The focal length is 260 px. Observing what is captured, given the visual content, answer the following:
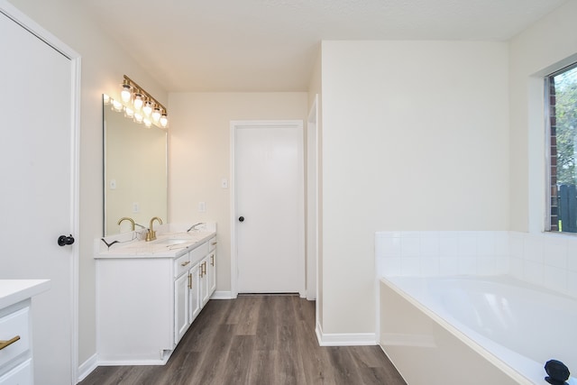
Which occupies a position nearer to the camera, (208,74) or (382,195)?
(382,195)

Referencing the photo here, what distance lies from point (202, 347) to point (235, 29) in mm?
2486

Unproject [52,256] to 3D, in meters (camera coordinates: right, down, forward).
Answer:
(-1.36, 0.37, 1.49)

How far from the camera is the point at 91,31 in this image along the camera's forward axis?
1.81 metres

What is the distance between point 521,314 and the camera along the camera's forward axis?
5.49 feet

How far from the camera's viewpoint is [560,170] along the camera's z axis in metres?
1.87

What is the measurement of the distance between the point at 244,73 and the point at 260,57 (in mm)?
361

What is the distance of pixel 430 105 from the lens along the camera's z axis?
83.3 inches

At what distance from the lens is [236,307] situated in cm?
283

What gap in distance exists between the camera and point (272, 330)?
232 cm

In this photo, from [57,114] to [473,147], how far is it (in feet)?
9.68

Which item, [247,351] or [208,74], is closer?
[247,351]

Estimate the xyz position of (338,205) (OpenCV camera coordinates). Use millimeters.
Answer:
(407, 103, 2098)

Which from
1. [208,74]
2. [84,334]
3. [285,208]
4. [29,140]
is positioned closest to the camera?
[29,140]

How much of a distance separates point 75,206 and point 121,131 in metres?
0.78

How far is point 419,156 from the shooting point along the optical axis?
2117 mm

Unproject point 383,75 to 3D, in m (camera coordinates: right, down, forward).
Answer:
(0.78, -0.96, 2.11)

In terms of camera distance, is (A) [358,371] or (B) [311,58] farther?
(B) [311,58]

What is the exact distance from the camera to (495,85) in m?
2.12

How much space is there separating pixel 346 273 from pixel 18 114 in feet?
7.42

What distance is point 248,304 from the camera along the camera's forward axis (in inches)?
114

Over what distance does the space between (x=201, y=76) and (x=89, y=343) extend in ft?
8.09

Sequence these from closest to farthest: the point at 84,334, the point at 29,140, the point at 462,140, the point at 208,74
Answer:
the point at 29,140, the point at 84,334, the point at 462,140, the point at 208,74
